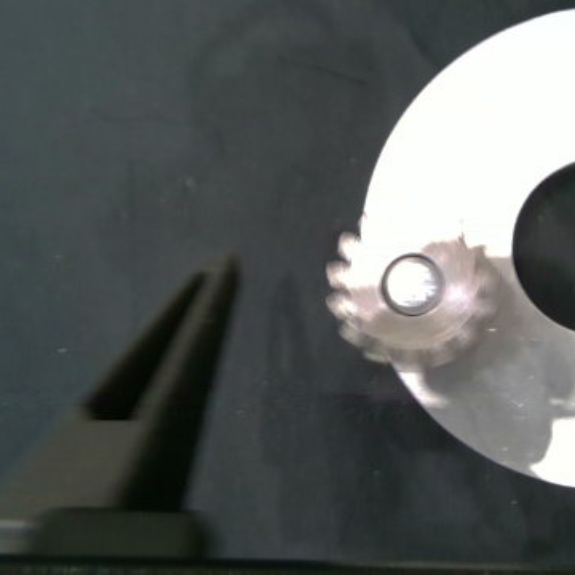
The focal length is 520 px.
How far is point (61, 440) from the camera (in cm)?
7.5
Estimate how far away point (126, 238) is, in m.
0.175
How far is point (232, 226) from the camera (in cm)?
17.1
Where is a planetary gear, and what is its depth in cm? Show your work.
Pixel: (411, 302)
Edge pixels: (408, 368), (414, 246)
Size in pixels = sqrt((414 - 408)**2 + (368 - 246)**2) = 122 px
Real size ~ 3.2 cm
Distance = focal length * real size / size in pixels = 520 * 3.2 / 122 = 13.6 cm
